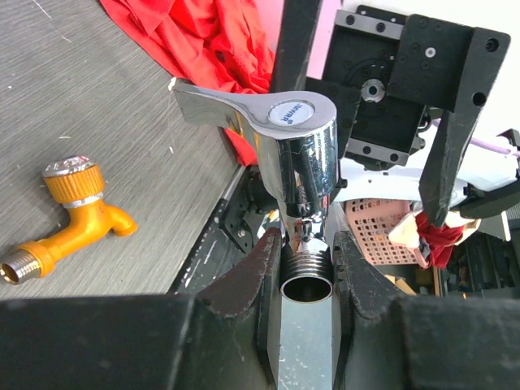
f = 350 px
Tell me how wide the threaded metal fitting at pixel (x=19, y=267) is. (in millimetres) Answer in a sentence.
Edge to edge, the threaded metal fitting at pixel (x=19, y=267) spans 25 mm.
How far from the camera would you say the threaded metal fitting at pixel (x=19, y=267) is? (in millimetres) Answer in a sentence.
The range from the camera to the threaded metal fitting at pixel (x=19, y=267) is 235 mm.
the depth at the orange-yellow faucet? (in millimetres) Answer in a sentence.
In this image, the depth of the orange-yellow faucet is roughly 266 mm.
